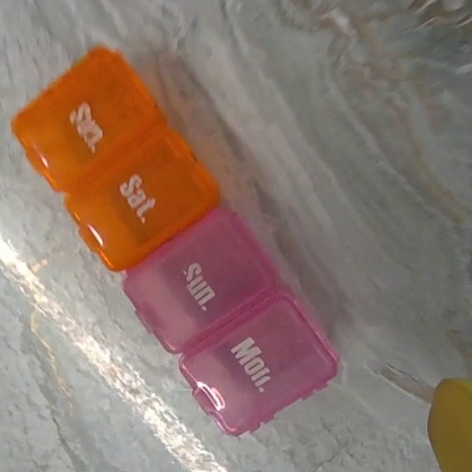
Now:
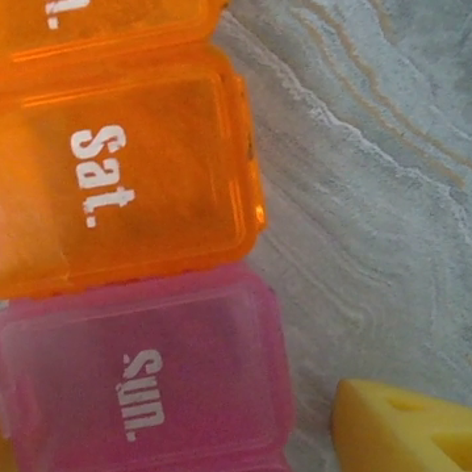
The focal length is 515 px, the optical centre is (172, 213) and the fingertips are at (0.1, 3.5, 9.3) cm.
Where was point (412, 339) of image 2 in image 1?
[412, 308]
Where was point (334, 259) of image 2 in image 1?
[375, 248]
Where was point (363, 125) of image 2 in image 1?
[408, 176]
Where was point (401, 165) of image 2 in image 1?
[427, 203]
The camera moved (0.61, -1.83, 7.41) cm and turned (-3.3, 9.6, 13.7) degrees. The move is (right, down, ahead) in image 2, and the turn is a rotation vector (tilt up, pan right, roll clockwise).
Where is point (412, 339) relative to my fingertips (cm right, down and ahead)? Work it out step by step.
Match in image 1: (412, 308)
Lens distortion: small
Without the rotation = (412, 308) rotated by (3.3, -9.6, -13.7) degrees = (324, 227)
Shift in y = 227 - 339 = -112 px
Pixels from centre = 227 - 213 = 14 px
Depth = (focal length × move down - pixels from centre × move ahead) / shift = (515 × (-1.83) - 14 × 7.41) / (-112) = (-942.45 - 103.74) / (-112) = -1046.19 / (-112) = 9.3 cm
Right of the camera = (x - centre x) × depth / focal length = (412 - 172) × 9.3 / 515 = 4.3 cm
Down from the camera = (y - centre y) × depth / focal length = (339 - 213) × 9.3 / 515 = 2.3 cm
From the fingertips = (right, down, depth) - fingertips = (4.3, 2.3, 9.3) - (0.1, 3.5, 9.3) = (4.2, -1.2, 0.0) cm
Is that point where the fingertips would close? maybe
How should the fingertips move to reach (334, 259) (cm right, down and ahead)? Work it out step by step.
Match in image 1: (375, 248)
Lens distortion: small
Without the rotation = (375, 248) rotated by (3.3, -9.6, -13.7) degrees = (280, 181)
Shift in y = 181 - 259 = -78 px
Pixels from centre = 181 - 213 = -32 px
Depth = (focal length × move down - pixels from centre × move ahead) / shift = (515 × (-1.83) - (-32) × 7.41) / (-78) = (-942.45 - (-237.12)) / (-78) = -705.33 / (-78) = 9.0 cm
Right of the camera = (x - centre x) × depth / focal length = (334 - 172) × 9.0 / 515 = 2.8 cm
Down from the camera = (y - centre y) × depth / focal length = (259 - 213) × 9.0 / 515 = 0.8 cm
From the fingertips = (right, down, depth) - fingertips = (2.8, 0.8, 9.0) - (0.1, 3.5, 9.3) = (2.7, -2.7, -0.3) cm
Is that point where the fingertips would close? no
